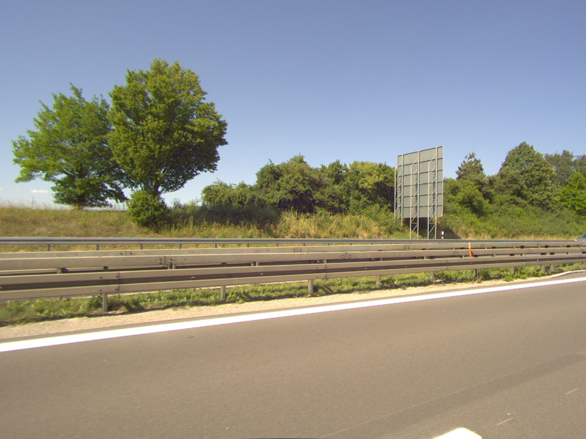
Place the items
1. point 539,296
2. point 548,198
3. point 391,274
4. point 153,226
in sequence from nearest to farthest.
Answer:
point 539,296, point 391,274, point 153,226, point 548,198

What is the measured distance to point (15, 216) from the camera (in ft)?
62.9

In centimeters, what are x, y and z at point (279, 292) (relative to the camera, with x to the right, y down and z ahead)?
(-28, 142, 726)

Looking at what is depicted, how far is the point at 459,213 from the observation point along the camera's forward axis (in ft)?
139

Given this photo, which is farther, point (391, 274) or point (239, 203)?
point (239, 203)

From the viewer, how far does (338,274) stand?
25.8 ft

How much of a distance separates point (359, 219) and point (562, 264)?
703 inches

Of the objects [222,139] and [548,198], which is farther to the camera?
[548,198]

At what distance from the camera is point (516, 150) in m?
58.0

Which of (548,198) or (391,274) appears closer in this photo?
(391,274)

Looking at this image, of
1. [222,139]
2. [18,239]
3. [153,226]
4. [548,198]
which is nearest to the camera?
[18,239]

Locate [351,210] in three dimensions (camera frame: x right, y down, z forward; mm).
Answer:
(5553, -771, 34347)

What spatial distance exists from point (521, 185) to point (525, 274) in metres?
51.1

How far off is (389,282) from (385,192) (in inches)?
1234

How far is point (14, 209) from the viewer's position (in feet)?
65.9

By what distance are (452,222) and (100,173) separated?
34210 millimetres

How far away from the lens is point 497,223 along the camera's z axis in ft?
144

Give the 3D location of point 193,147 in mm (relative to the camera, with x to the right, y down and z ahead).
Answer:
(-6205, -4284, 22415)

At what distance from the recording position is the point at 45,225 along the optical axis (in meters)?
19.3

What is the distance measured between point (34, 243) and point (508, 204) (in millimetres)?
53086

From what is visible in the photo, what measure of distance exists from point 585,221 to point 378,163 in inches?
1711

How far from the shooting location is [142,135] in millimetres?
21680

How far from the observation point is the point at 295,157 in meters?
31.3
